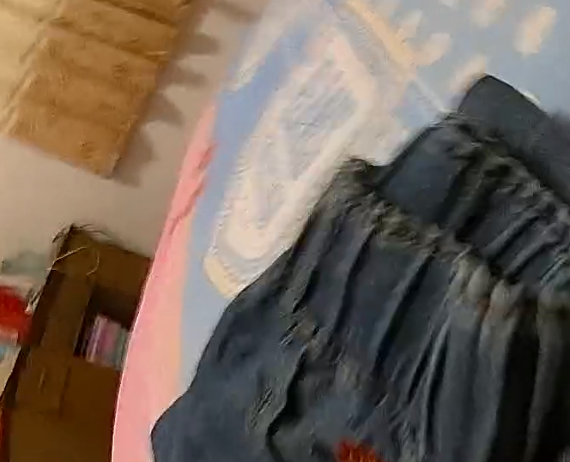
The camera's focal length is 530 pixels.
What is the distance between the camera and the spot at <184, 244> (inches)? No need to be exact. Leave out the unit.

30

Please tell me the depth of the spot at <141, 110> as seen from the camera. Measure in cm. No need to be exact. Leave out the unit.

237

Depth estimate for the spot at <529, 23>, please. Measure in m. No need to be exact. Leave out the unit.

0.25

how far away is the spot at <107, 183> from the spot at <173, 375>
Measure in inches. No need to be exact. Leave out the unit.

85

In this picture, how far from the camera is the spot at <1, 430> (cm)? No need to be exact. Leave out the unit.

169

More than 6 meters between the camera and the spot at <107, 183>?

No

